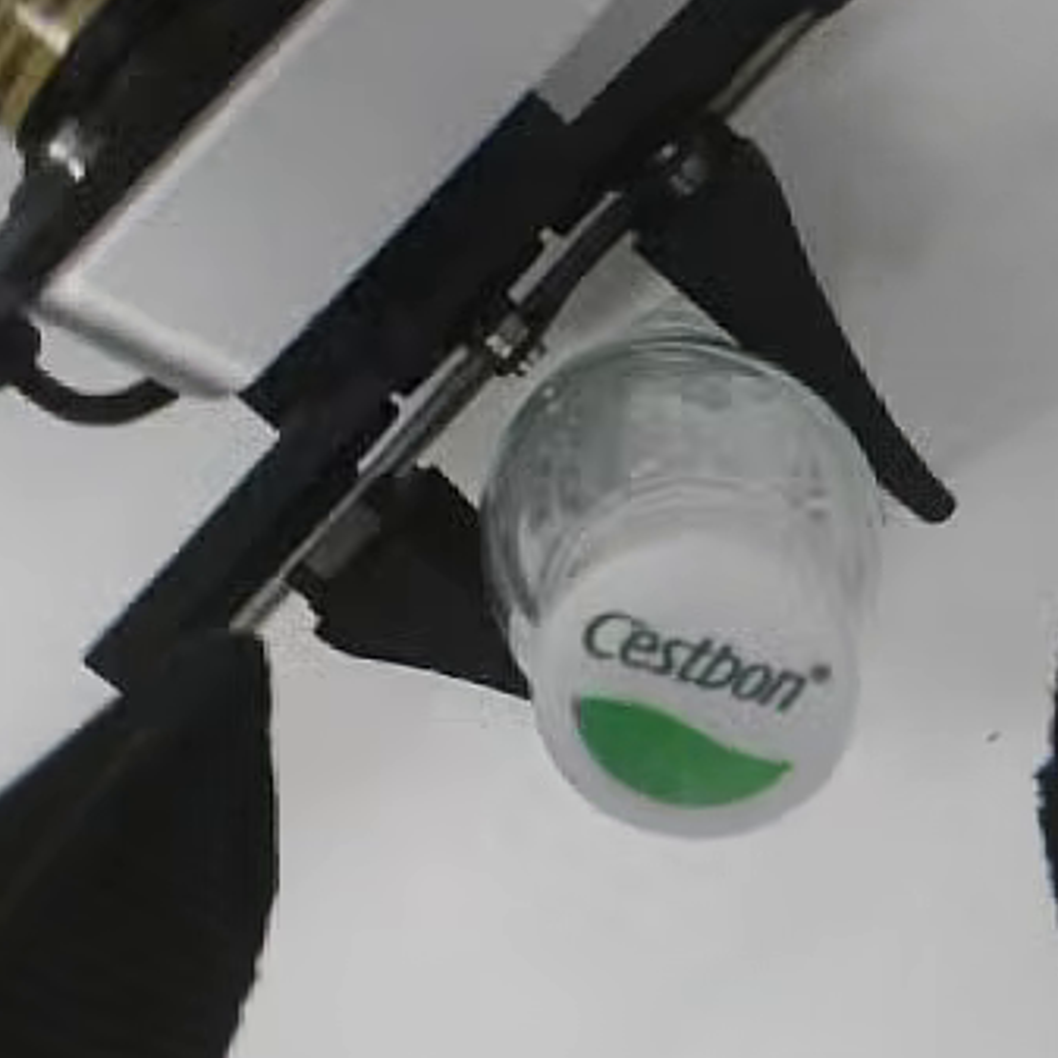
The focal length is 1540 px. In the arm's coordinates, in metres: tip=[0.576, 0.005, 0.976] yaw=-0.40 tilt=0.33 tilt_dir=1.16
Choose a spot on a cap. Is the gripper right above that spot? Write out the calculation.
Cap: at (704, 698)
Where the gripper would land: (668, 670)
Error right in the image ≈ 0.003 m
Error up in the image ≈ -0.003 m
Image right, in the arm's axes = (cos(yaw), sin(yaw)) = (cos(-0.40), sin(-0.40)) = (0.921, -0.389)
Image up, in the arm's axes = (-sin(yaw), cos(yaw)) = (0.389, 0.921)
Move = error right × image right + error up × image up = 0.003 × (0.921, -0.389) + (-0.003) × (0.389, 0.921) = (0.002, -0.004) m
Target = tip + move = (0.576, 0.005) + (0.002, -0.004) = (0.578, 0.001) m
Distance to move = √(0.002² + (-0.004)²) = 0.004 m
Lined up (within 0.02 m)? 0.004 < 0.02, so yes
